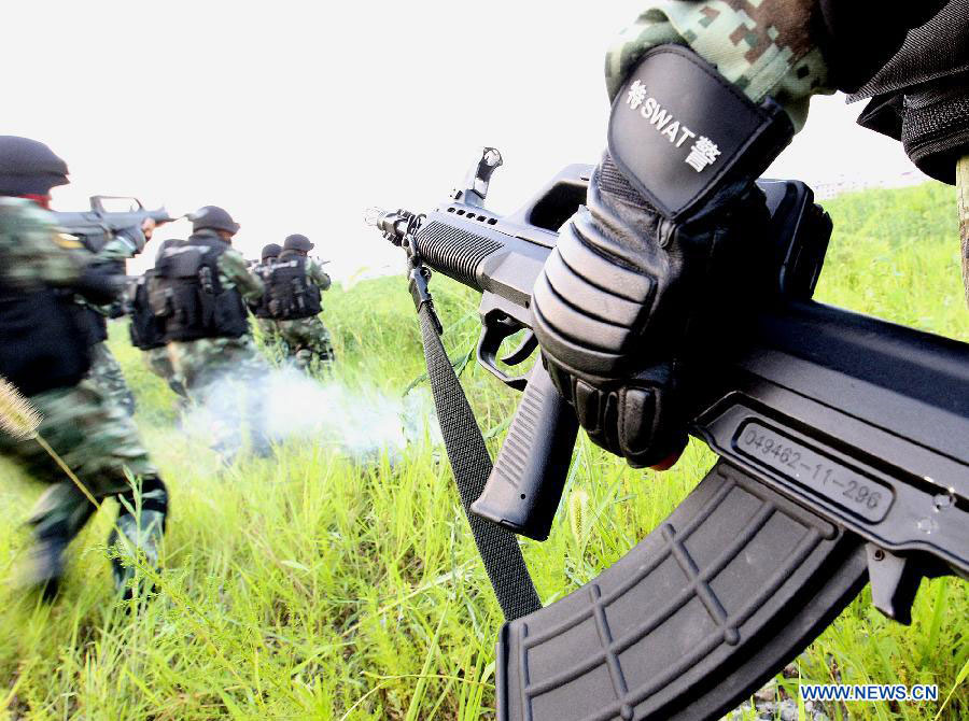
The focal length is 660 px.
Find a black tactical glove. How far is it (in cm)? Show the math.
Position in the image: (658, 252)
Edge pixels: (600, 442), (710, 68)
Apparent size = √((710 - 600)² + (442 - 68)²) = 390 px
Physical size ≈ 19.8 cm
Distance from the camera = focal length · physical size / apparent size = 660 · 19.8 / 390 = 33.5 cm
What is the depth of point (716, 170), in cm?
31.5
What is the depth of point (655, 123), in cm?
32.7
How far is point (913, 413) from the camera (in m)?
0.31
